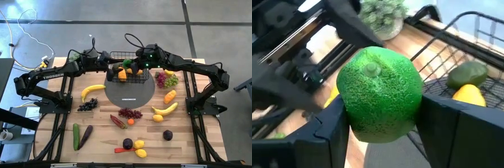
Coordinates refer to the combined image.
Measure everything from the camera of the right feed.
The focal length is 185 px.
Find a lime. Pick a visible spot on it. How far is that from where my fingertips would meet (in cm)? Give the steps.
Where the fingertips would meet: pixel (381, 101), depth ≈ 10.9 cm
Lime: pixel (380, 89), depth ≈ 8.2 cm
Forward = object depth − fingertip depth = 8.2 − 10.9 = -2.7 cm
Right of the fingertips ≈ -0.3 cm
Down from the fingertips ≈ -1.0 cm
Straight-line distance = √(forward² + right² + down²) = √((-2.7)² + (-0.3)² + (-1.0)²) = 2.9 cm
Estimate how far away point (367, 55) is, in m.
0.089
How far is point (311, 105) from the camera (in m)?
0.142
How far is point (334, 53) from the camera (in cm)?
63.5
